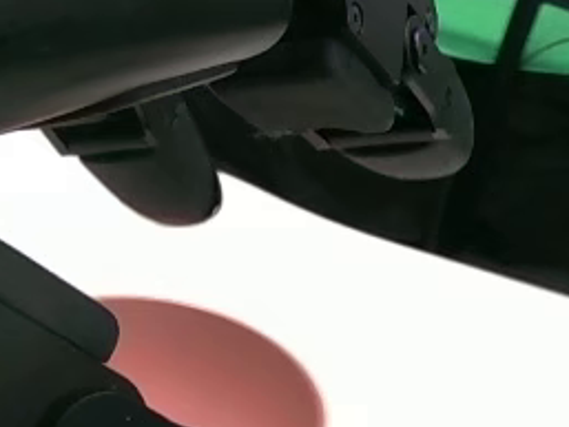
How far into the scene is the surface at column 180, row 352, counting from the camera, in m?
The depth is 0.337 m.
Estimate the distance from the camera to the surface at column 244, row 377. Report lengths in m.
Estimated at 0.328 m.
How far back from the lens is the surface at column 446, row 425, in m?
About 0.408 m from the camera.
